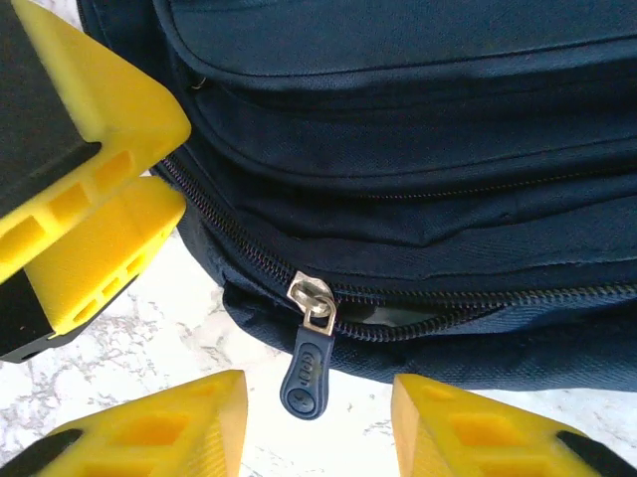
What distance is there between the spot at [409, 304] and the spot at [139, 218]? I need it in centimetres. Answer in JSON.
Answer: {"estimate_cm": 9.8}
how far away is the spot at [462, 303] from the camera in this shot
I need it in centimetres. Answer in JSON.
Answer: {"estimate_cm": 12.1}
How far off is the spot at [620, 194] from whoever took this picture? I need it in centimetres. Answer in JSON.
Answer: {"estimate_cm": 11.3}
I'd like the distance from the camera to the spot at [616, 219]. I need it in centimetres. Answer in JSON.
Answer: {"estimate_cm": 11.1}
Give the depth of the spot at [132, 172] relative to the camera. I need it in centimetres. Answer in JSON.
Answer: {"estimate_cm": 9.1}
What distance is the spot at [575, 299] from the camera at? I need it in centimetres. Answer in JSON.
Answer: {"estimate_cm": 11.3}
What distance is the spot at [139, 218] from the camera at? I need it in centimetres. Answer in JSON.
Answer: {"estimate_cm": 13.8}
